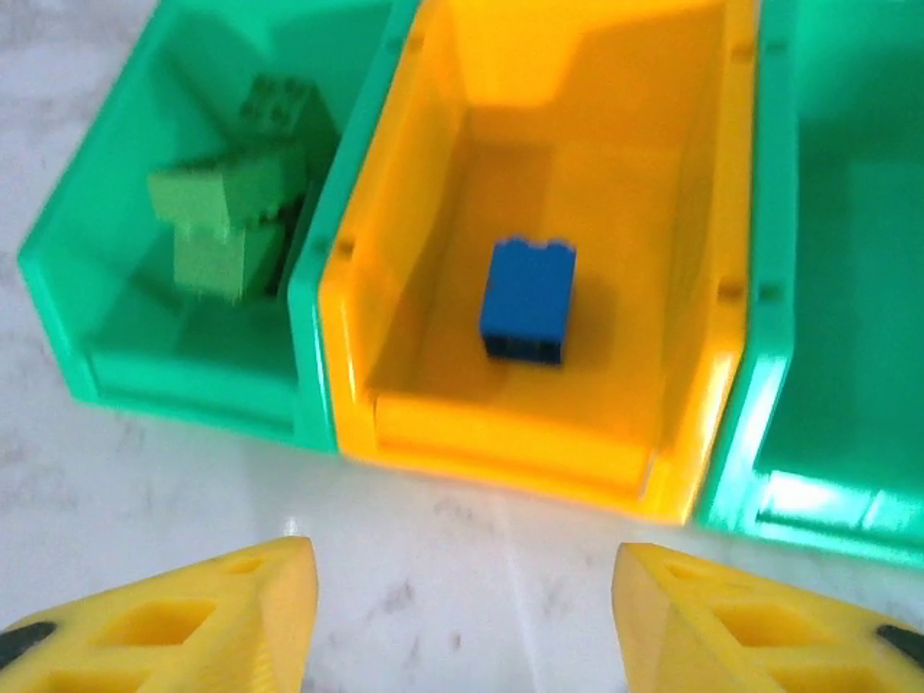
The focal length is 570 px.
Where would the adjoining green bin at (257,345) land, top or bottom, once the image is given a quarter-turn clockwise?
A) bottom B) top
B
To look directly at the adjoining green bin at (257,345), should a person sharing the camera's viewpoint turn right or left?
A) right B) left
B
